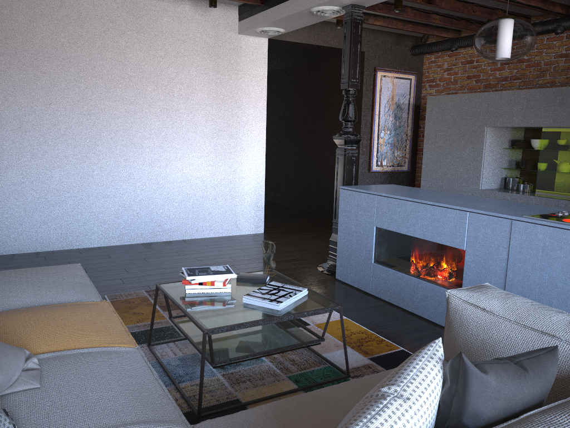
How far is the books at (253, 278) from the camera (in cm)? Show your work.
Edges: (236, 277), (269, 279)
Physical span ≈ 19.5 cm
Span in pixels = √((269 - 236)² + (279 - 277)²) = 33 px
Focal length ≈ 490 px
Depth = focal length × physical span / span in pixels = 490 × 19.5 / 33 = 289.5 cm
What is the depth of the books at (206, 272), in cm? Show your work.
Edges: (184, 276), (235, 273)
Physical span ≈ 28.5 cm
Span in pixels = √((235 - 184)² + (276 - 273)²) = 51 px
Depth = focal length × physical span / span in pixels = 490 × 28.5 / 51 = 273.8 cm
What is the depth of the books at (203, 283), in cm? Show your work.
Edges: (181, 282), (230, 281)
Physical span ≈ 27.0 cm
Span in pixels = √((230 - 181)² + (282 - 281)²) = 49 px
Depth = focal length × physical span / span in pixels = 490 × 27.0 / 49 = 270.0 cm
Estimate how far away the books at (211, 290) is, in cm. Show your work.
Edges: (185, 291), (231, 290)
Physical span ≈ 25.8 cm
Span in pixels = √((231 - 185)² + (291 - 290)²) = 46 px
Depth = focal length × physical span / span in pixels = 490 × 25.8 / 46 = 274.8 cm
